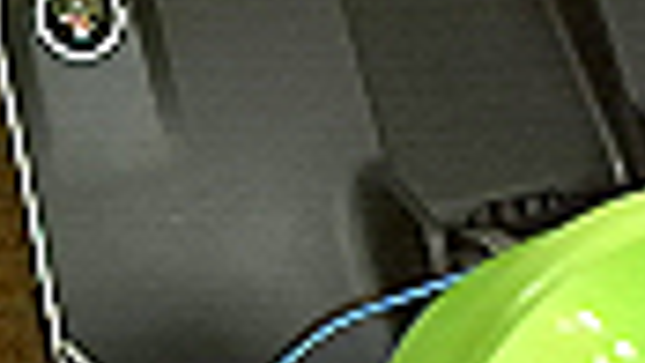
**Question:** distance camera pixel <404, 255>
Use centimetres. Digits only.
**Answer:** 42.5

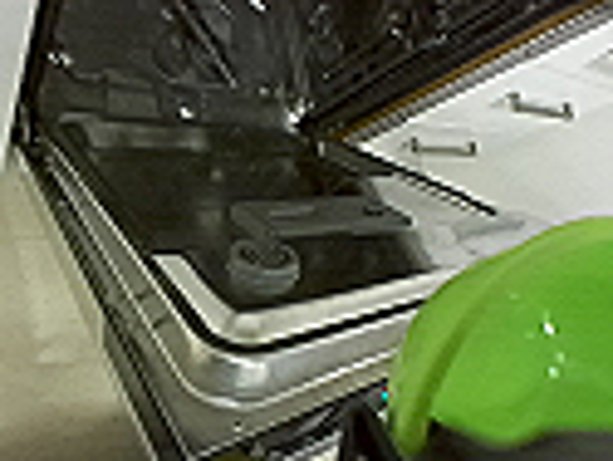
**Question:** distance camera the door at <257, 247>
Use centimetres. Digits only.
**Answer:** 32.2

